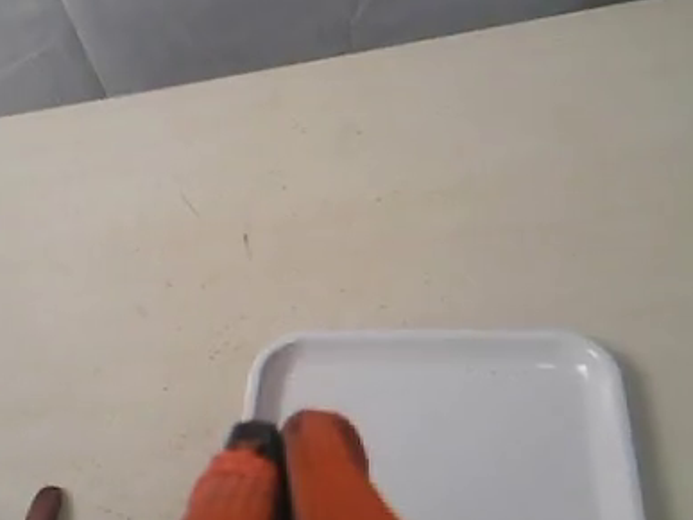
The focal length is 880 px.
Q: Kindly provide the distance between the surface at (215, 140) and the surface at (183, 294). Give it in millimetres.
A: 141 millimetres
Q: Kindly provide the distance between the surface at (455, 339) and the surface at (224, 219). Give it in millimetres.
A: 183 millimetres
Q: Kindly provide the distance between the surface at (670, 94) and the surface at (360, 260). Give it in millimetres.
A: 236 millimetres
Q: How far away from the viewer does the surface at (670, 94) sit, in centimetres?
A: 59.9 centimetres
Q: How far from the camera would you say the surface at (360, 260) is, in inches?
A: 21.5 inches
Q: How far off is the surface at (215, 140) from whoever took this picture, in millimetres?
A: 635 millimetres
